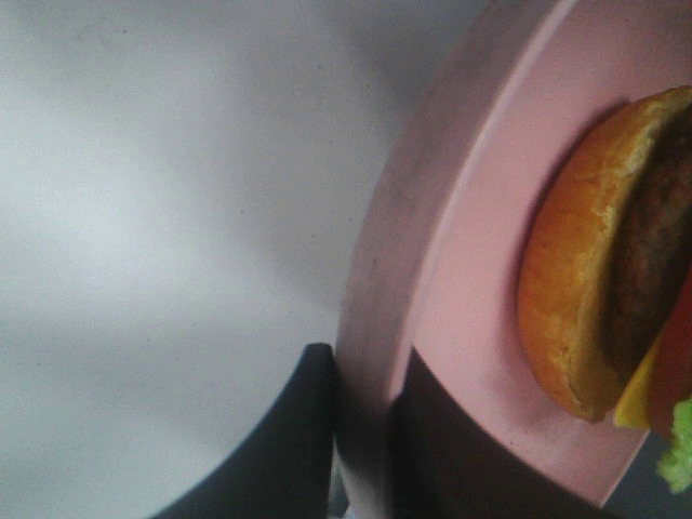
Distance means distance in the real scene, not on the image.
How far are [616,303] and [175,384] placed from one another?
0.508 feet

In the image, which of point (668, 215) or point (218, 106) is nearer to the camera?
point (668, 215)

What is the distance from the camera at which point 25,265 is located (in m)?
0.171

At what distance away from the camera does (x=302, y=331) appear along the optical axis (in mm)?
241

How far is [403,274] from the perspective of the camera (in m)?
0.084

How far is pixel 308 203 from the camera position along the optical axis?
230 millimetres

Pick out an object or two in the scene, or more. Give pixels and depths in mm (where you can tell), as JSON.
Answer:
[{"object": "burger", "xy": [590, 282], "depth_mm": 143}, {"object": "plate", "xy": [476, 195]}]

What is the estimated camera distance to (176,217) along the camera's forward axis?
198 mm

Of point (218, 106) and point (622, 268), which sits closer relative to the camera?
point (622, 268)

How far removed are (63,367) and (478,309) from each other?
136 mm

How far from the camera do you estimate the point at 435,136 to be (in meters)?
0.087

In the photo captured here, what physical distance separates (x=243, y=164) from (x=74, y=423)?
108mm

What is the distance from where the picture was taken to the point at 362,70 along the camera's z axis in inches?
9.10

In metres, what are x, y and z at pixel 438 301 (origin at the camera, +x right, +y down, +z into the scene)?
(0.023, 0.015, 0.135)

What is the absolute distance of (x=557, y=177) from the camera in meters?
0.158

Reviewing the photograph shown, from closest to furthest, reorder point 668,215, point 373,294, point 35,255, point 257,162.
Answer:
1. point 373,294
2. point 668,215
3. point 35,255
4. point 257,162

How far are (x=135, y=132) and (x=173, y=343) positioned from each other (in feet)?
0.254

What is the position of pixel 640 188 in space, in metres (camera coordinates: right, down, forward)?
(0.077, -0.013, 0.143)
